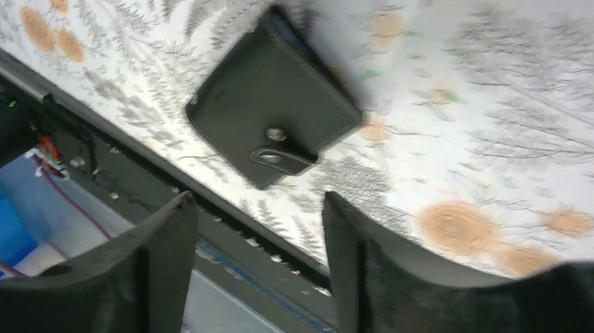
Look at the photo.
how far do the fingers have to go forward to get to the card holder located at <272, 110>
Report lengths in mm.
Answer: Approx. 79 millimetres
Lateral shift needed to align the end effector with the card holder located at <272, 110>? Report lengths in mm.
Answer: 7 millimetres right
